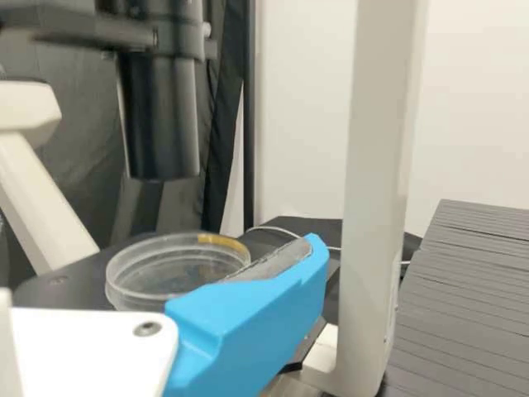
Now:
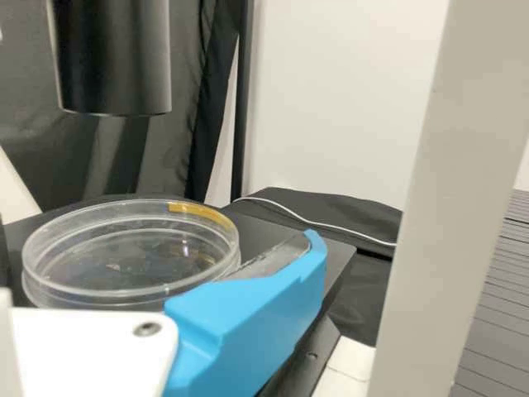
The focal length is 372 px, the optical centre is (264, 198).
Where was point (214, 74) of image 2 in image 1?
[223, 117]
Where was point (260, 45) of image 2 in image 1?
[263, 89]
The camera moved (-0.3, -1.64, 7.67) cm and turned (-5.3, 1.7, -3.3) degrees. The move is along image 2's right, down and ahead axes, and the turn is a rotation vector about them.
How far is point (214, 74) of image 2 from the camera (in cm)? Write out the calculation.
Same point in image 1: (223, 117)
Lens distortion: small
Without the rotation = (223, 117) rotated by (5.3, -1.7, 3.3) degrees = (216, 77)
Disparity in y = 77 − 74 = 3 px, too small to triangulate
Estimated depth ≈ 112.3 cm
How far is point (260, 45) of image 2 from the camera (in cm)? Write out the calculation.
Same point in image 1: (263, 89)
Lens distortion: small
Without the rotation = (263, 89) rotated by (5.3, -1.7, 3.3) degrees = (259, 50)
Disparity in y = 50 − 45 = 5 px, too small to triangulate
Estimated depth ≈ 100.2 cm
